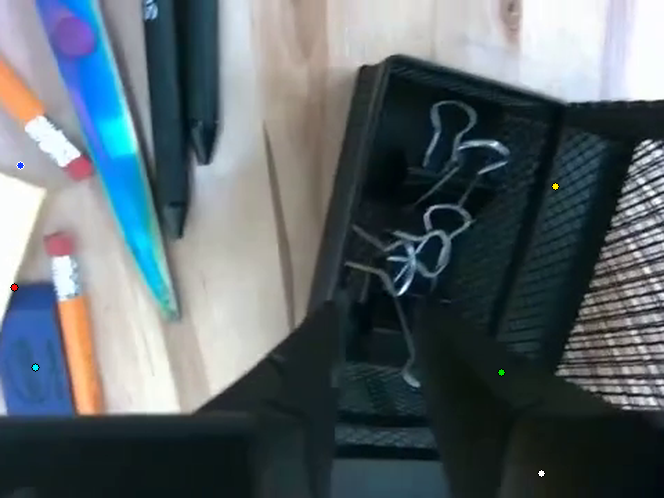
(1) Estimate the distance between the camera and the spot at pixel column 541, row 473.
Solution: 5.1 centimeters
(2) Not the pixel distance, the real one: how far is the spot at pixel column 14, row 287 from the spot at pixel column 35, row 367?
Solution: 2.7 centimeters
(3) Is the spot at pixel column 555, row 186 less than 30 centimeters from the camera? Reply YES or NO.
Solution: YES
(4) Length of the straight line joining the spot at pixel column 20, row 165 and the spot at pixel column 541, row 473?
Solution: 16.2 centimeters
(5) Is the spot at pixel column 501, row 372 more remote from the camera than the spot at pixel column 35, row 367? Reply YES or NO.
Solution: NO
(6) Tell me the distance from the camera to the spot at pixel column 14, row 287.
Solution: 15.0 centimeters
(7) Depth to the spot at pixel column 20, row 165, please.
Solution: 14.3 centimeters
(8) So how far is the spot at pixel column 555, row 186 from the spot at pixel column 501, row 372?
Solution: 12.2 centimeters
